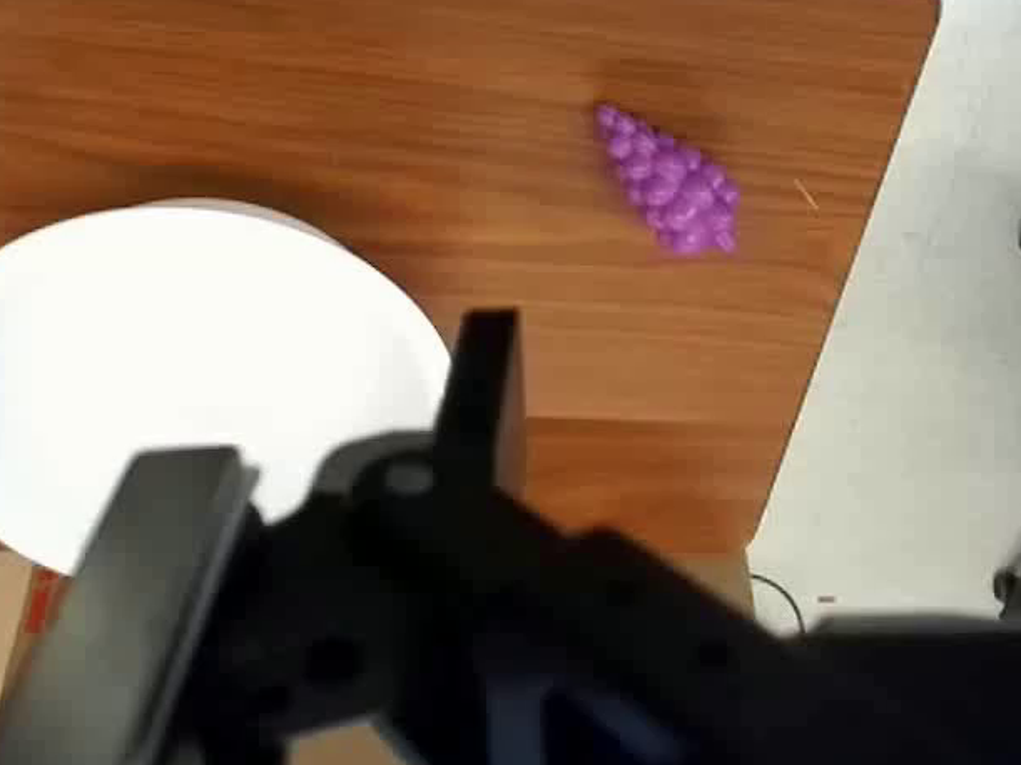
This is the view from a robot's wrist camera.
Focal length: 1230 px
**Question:** Relative to the photo, should the purple toy be pushed down or up so it arrives at the white bowl located at (174, 324)?
[1] up [2] down
**Answer:** 2

**Question:** right or left: to end up in the horizontal centre of the frame, which way does the white bowl located at (174, 324) move?
[1] right [2] left
**Answer:** 1

**Question:** Would the purple toy be narrow enough for fingers opened to 17 millimetres?
[1] Yes [2] No
**Answer:** 2

**Question:** Which way along the image's horizontal axis does the purple toy need to go to meet the white bowl located at (174, 324)? Choose left or right.
[1] left [2] right
**Answer:** 1

